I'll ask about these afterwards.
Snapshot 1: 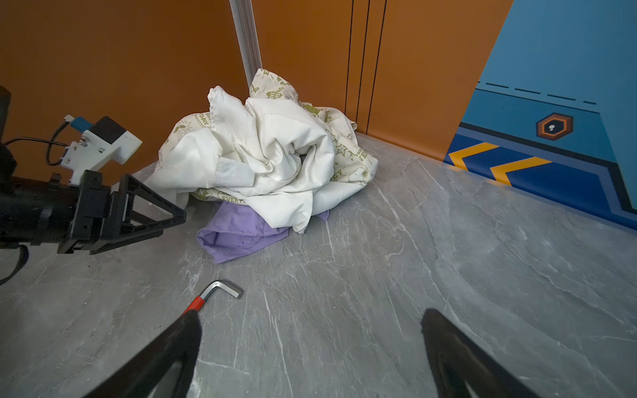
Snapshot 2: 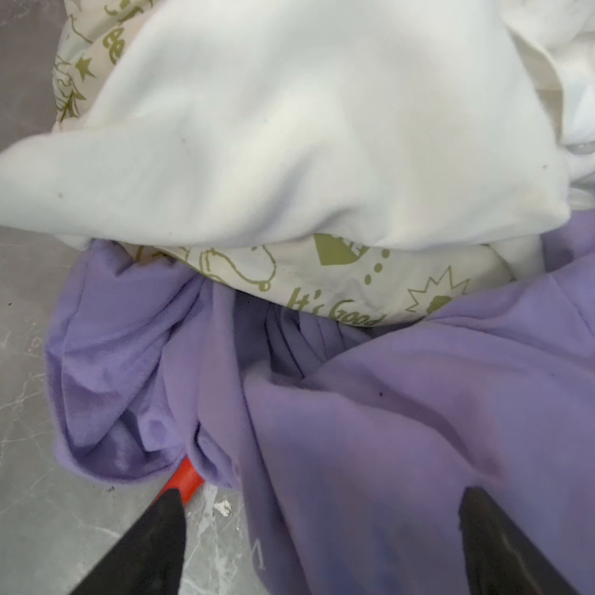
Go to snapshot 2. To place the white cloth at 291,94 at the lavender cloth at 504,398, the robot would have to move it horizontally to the right in the image.
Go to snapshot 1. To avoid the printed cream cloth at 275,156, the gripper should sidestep right.
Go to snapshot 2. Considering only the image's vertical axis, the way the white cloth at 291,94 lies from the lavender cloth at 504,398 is up.
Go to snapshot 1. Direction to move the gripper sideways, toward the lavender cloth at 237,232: left.
